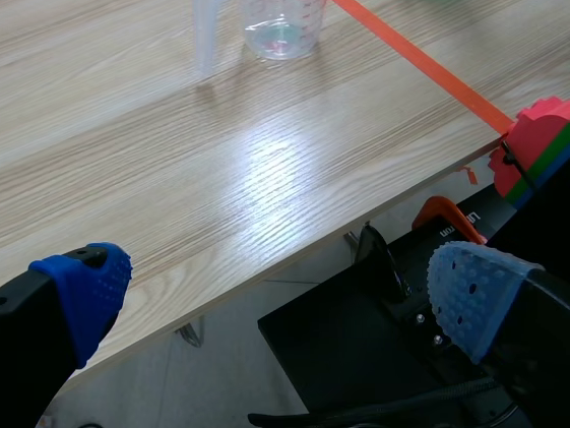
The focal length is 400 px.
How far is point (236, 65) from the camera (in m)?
0.387
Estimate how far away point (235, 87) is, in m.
0.371
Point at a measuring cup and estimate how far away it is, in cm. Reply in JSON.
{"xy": [281, 22], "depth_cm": 34.8}
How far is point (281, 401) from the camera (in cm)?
93.0
